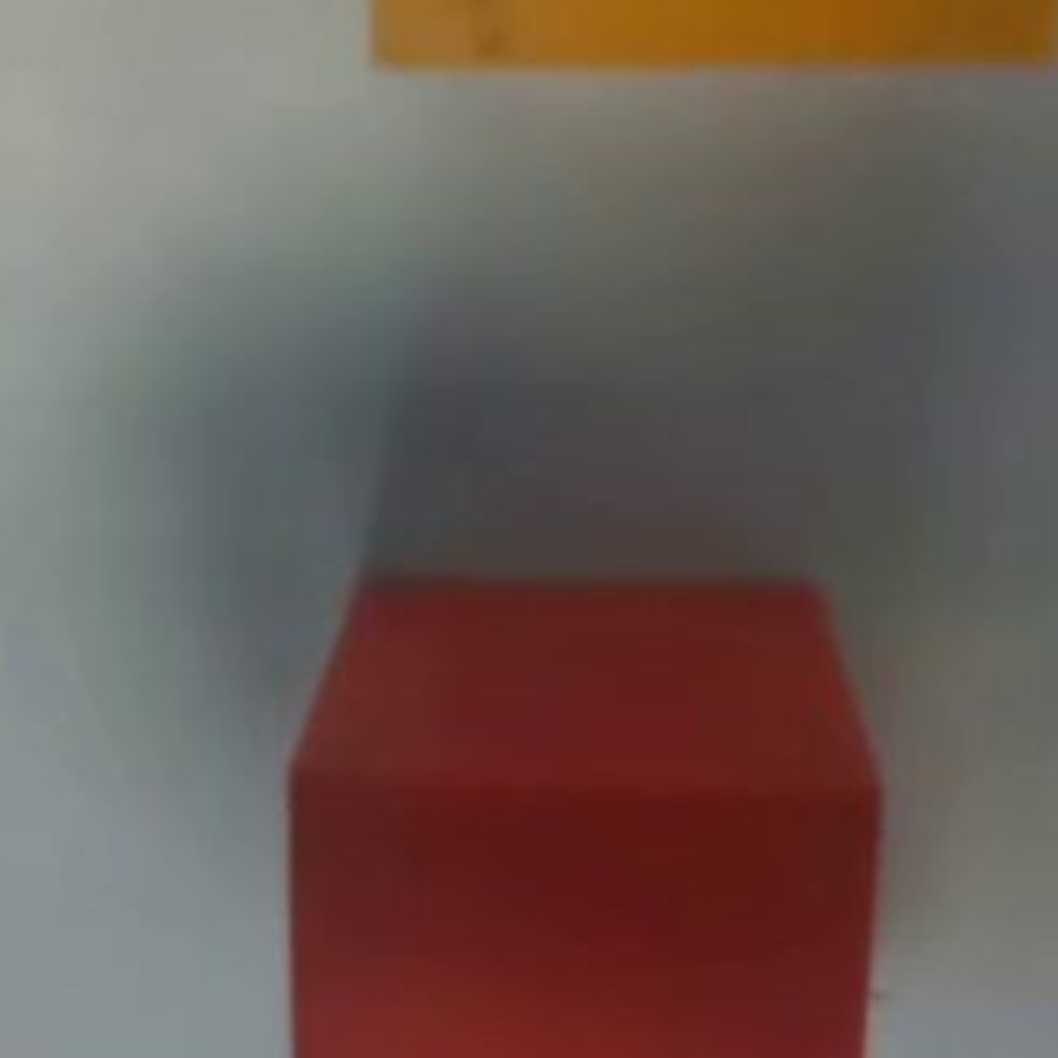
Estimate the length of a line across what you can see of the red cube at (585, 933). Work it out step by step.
Real size ~ 3.6 cm
Endpoints: (294, 930), (866, 936)
Size in the image = sqrt((866 - 294)**2 + (936 - 930)**2) = 572 px
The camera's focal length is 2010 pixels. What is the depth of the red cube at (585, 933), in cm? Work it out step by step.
Distance from the camera = focal length * real size / size in the image = 2010 * 3.6 / 572 = 12.7 cm
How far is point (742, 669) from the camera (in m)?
0.15
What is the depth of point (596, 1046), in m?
0.13
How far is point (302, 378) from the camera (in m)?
0.16
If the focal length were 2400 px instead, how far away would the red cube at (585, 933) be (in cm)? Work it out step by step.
Distance from the camera = focal length * real size / size in the image = 2400 * 3.6 / 572 = 15.1 cm
